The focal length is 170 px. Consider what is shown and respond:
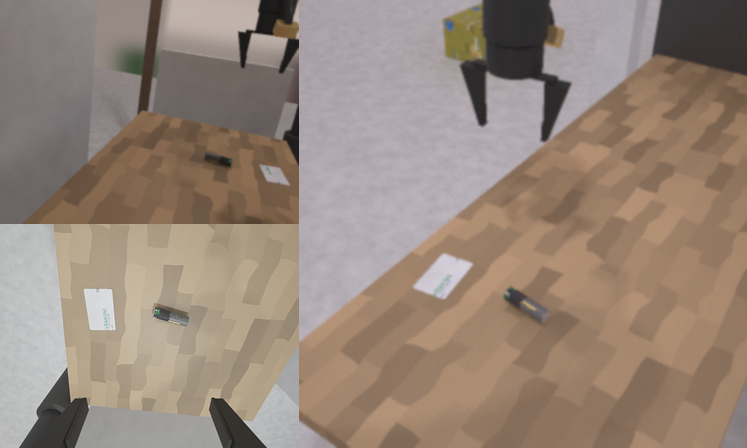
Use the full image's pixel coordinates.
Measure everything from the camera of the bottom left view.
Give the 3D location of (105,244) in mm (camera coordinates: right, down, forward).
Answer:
(-76, -157, 294)

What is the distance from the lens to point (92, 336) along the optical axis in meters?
0.37

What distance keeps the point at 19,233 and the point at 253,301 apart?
121.3 cm

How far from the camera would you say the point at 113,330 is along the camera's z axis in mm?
366

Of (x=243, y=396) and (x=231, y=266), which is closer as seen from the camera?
(x=231, y=266)

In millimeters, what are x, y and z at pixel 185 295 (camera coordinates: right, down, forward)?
(69, -79, 332)

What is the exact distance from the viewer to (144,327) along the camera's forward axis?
36.2cm

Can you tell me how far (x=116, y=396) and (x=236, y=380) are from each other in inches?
12.03

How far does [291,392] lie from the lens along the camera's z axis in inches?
24.33

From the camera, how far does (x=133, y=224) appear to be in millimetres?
281

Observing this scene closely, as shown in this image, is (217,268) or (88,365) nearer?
(217,268)

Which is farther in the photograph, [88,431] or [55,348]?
[55,348]

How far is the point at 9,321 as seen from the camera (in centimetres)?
118.1

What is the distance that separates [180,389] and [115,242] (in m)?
0.36

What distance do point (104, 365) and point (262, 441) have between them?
2.11m

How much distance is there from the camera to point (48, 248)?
98.1 cm

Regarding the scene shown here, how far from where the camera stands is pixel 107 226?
0.924 ft
